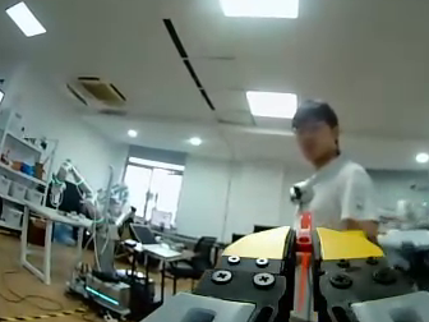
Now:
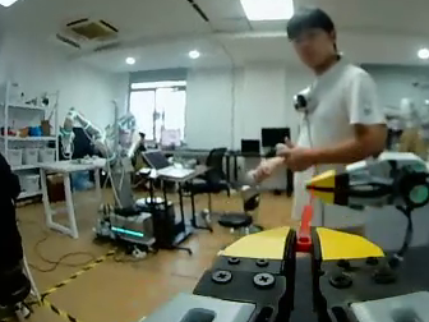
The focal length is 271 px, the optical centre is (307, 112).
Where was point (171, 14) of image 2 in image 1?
[178, 96]
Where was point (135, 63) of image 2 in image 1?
[137, 136]
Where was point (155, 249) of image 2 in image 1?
[128, 320]
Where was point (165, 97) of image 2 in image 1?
[161, 179]
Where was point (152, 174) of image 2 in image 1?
[137, 247]
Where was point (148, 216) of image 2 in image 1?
[126, 287]
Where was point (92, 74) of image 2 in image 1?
[93, 136]
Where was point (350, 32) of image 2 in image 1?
[350, 135]
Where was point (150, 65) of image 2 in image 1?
[150, 143]
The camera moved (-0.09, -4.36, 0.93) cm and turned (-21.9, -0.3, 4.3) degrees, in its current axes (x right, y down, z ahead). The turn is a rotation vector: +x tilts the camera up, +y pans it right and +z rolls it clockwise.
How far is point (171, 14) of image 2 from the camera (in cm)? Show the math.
Match in image 1: (178, 96)
Lens distortion: too large to triangulate
Depth by eye ≈ 295.1 cm
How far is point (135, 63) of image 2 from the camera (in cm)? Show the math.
Match in image 1: (137, 136)
Lens distortion: too large to triangulate
Depth by eye ≈ 436.9 cm
